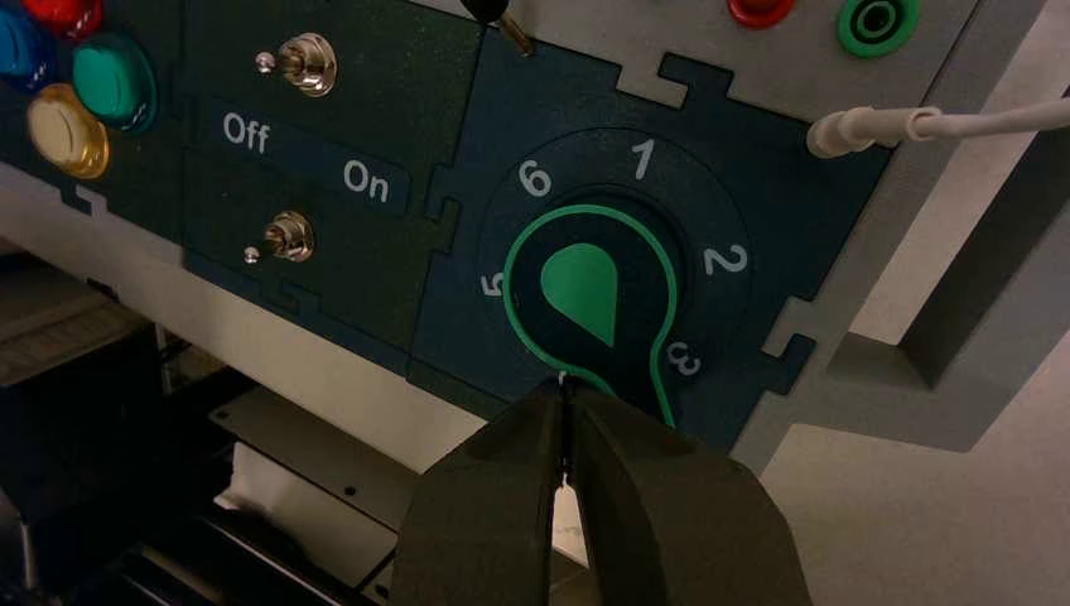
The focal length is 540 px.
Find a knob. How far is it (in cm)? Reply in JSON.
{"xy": [591, 299], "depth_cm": 12.6}
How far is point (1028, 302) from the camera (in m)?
0.11
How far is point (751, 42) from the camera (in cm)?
11.7
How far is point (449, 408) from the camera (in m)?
0.28
